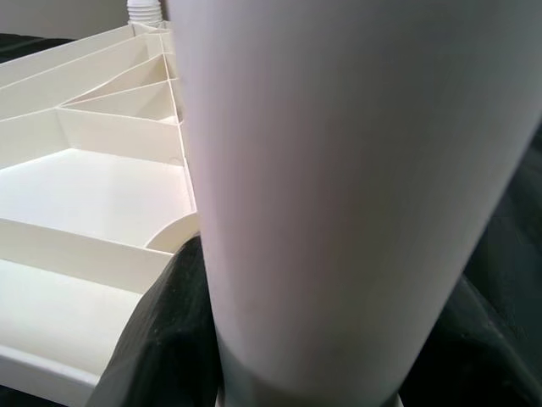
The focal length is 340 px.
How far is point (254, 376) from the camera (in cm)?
5.8
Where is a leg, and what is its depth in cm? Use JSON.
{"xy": [339, 169], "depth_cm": 4.6}
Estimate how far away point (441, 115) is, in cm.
4.2
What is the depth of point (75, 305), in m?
0.144
